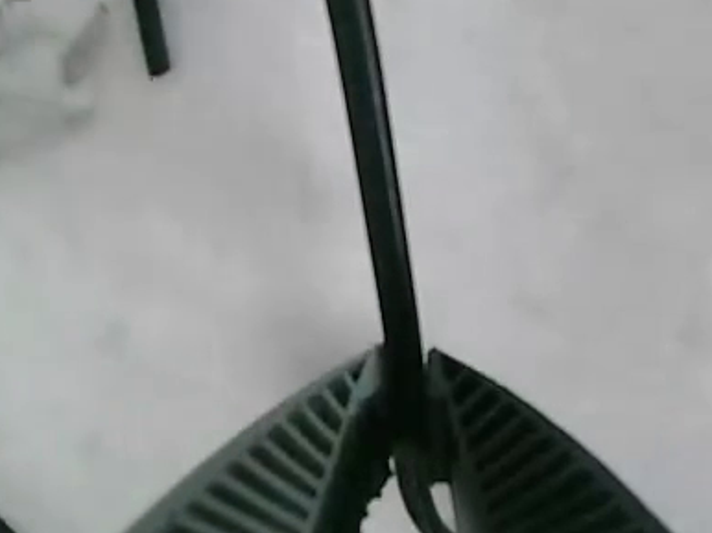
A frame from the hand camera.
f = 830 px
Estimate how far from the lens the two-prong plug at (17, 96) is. ~0.164 m
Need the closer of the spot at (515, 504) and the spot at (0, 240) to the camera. the spot at (515, 504)
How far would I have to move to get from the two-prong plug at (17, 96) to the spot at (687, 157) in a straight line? ~0.127 m
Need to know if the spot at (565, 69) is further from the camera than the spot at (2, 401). no
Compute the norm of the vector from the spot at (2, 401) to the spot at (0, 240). ~0.044 m
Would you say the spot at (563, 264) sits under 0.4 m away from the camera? yes
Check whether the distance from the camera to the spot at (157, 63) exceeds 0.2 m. no
